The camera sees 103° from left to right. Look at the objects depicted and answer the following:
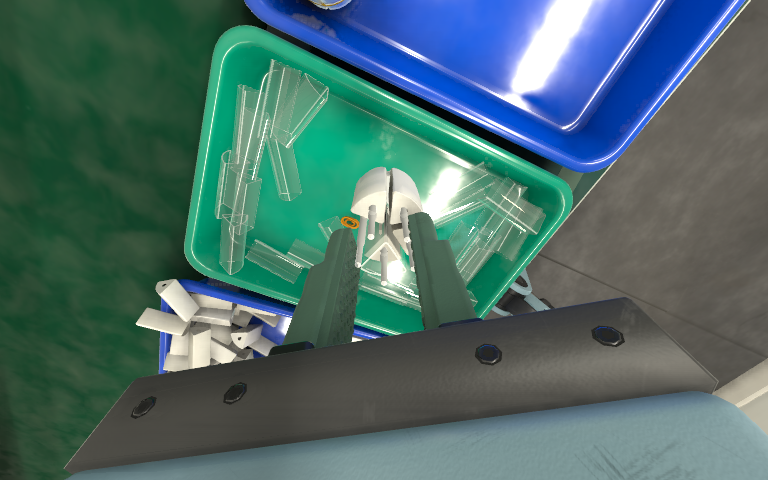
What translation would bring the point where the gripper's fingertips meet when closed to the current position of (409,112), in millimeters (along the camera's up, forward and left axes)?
(90, 67, -18)

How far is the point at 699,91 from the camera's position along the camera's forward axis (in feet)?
3.045

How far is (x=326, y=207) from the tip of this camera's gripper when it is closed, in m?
0.158

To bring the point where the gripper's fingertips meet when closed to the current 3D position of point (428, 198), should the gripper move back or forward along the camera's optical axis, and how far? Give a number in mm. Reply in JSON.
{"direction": "forward", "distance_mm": 141}

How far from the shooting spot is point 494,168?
27.1 centimetres

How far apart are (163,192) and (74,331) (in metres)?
0.260

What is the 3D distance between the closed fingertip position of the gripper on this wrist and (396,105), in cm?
11.4

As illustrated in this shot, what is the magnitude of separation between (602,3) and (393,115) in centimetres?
16.7

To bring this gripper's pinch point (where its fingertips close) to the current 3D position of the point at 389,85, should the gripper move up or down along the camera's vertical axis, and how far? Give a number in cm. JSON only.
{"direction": "up", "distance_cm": 12.4}

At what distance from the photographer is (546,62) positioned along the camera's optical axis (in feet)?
0.781

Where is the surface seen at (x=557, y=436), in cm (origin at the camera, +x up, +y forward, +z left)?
(-2.7, 4.2, -2.4)

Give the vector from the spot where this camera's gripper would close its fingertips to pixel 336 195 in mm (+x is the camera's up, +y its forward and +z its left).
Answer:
(41, 139, 45)

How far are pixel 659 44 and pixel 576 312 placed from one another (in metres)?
0.271

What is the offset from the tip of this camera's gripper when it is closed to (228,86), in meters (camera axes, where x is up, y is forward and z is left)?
(0.108, 0.065, 0.110)

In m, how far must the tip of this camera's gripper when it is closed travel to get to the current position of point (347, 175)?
0.146

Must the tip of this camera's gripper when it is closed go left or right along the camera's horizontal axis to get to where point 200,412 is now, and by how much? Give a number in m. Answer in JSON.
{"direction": "left", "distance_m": 0.036}

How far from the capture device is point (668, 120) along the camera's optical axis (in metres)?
0.969

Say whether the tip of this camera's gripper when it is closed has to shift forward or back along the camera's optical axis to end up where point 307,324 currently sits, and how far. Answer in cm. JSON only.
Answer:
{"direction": "back", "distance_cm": 5.9}

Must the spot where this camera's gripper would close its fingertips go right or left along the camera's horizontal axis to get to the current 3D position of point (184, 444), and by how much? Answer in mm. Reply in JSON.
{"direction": "left", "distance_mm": 35}

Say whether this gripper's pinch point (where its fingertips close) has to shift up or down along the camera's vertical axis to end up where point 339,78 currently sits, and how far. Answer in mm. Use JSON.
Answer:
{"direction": "up", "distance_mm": 108}
